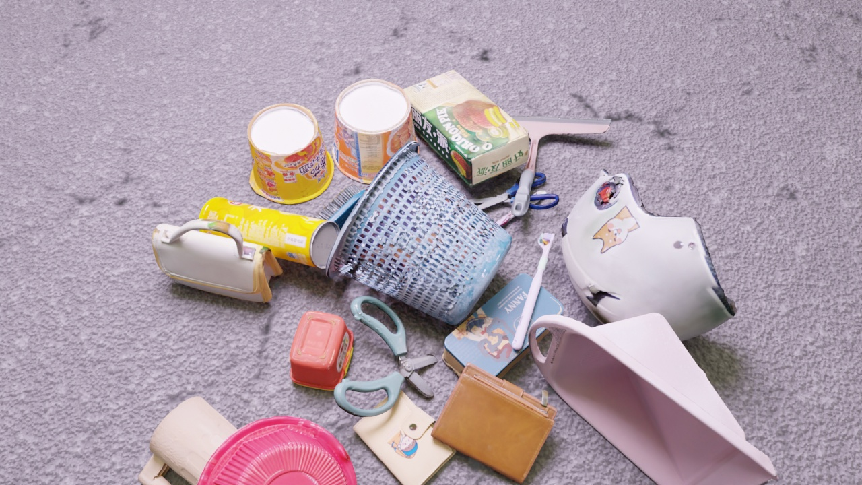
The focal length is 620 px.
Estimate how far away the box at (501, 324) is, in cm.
86.7
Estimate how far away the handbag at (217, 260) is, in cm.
85.1
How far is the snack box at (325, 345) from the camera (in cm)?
83.4
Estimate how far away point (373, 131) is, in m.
0.970
